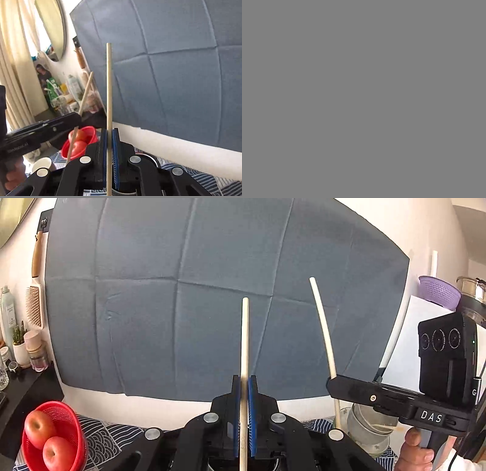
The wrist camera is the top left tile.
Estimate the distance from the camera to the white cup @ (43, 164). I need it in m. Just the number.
0.444
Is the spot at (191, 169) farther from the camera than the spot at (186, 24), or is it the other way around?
spot at (191, 169)
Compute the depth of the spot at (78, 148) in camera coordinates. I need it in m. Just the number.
0.463
